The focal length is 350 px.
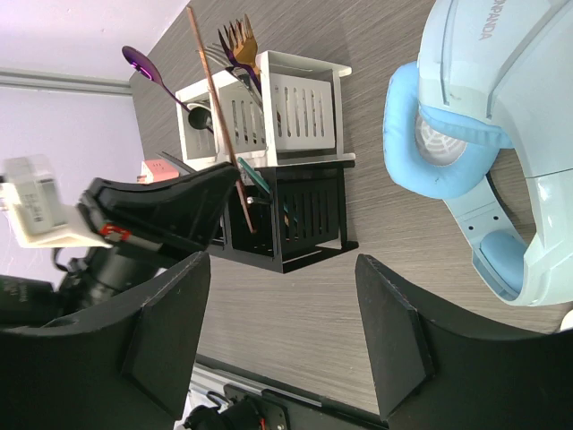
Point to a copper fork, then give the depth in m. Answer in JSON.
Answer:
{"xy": [239, 38], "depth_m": 0.296}

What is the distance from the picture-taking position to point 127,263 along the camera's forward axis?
274 mm

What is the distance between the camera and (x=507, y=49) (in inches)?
6.58

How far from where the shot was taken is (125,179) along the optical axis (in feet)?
2.87

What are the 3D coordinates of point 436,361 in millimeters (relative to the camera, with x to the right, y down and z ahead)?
(29, 29, 68)

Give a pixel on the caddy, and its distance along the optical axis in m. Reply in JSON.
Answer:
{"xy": [295, 225], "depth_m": 0.369}

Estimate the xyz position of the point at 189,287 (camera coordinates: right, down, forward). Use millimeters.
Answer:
(-32, 24, 115)

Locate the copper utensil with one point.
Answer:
(216, 107)

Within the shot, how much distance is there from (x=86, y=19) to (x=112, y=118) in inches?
10.84

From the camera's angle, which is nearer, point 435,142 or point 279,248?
point 435,142

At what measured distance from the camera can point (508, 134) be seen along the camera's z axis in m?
0.17

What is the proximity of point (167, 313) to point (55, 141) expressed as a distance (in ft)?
2.85

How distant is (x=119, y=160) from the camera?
86.9 cm

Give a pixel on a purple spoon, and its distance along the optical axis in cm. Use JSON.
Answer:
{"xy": [141, 63], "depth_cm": 41.9}

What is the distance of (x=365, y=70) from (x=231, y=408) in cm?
61.3

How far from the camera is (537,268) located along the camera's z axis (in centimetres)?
17.5

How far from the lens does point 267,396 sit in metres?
0.64

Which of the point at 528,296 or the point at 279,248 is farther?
the point at 279,248

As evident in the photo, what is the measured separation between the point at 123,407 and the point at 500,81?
19.6 centimetres

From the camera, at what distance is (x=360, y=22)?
393 mm

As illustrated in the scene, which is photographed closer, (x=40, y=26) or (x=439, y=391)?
(x=439, y=391)
